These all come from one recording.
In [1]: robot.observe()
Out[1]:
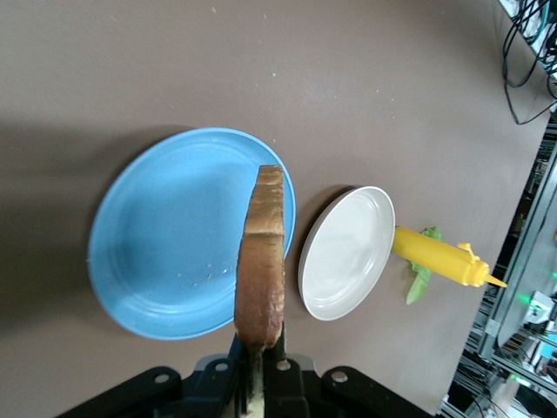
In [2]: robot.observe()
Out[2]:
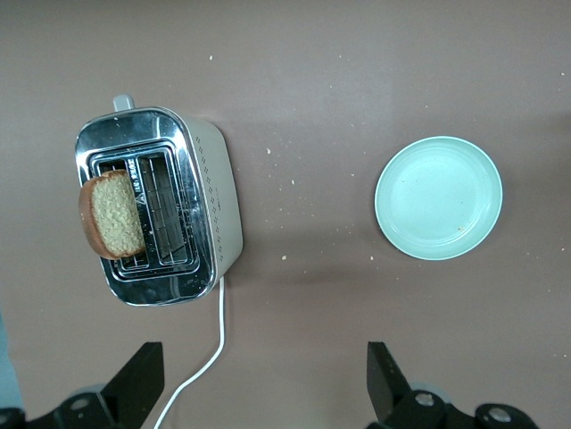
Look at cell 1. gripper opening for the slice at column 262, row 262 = 1.8 centimetres.
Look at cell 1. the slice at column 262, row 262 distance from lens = 13.1 centimetres.
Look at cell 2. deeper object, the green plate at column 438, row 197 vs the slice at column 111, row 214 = The green plate.
